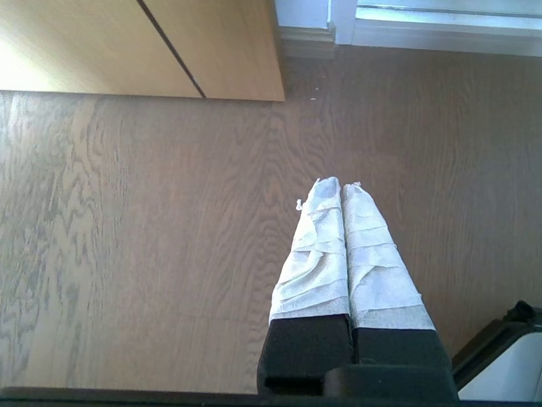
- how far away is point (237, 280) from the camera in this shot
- 0.683 metres
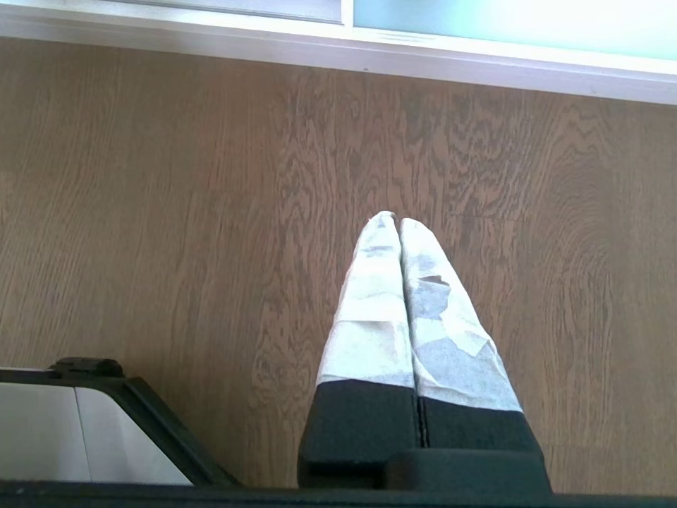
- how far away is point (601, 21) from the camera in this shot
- 0.583 metres
